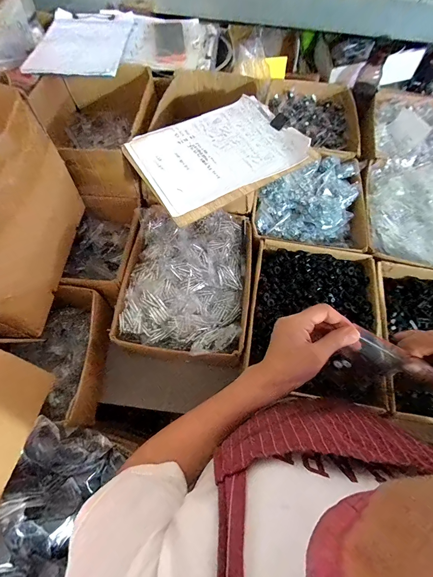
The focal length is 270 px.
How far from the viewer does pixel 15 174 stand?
393 millimetres

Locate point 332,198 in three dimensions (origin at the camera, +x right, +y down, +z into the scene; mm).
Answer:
(279, -216, 660)

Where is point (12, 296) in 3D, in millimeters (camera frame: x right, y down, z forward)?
(-299, 12, 401)

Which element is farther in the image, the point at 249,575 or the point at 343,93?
the point at 343,93

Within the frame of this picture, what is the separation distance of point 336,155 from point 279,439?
73.2 cm

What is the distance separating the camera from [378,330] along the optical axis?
0.516m

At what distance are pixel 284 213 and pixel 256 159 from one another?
171 millimetres

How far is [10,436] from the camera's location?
1.224ft

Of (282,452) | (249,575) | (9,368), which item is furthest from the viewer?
(9,368)

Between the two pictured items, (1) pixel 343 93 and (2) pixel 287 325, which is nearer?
(2) pixel 287 325

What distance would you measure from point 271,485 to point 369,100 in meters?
1.071

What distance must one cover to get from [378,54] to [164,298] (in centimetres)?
100.4

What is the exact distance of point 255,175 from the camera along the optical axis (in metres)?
0.512

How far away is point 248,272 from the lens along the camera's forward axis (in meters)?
0.577

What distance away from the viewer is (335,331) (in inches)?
13.19

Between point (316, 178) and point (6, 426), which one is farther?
point (316, 178)

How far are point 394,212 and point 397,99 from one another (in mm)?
550

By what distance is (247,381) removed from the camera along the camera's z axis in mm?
344

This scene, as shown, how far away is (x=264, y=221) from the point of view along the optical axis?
64.0cm

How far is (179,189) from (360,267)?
0.411 metres

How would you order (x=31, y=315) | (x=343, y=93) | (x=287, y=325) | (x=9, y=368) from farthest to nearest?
1. (x=343, y=93)
2. (x=31, y=315)
3. (x=9, y=368)
4. (x=287, y=325)

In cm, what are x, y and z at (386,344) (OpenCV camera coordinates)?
(20.4, 6.8, 32.9)

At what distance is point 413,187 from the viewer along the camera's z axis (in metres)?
0.687
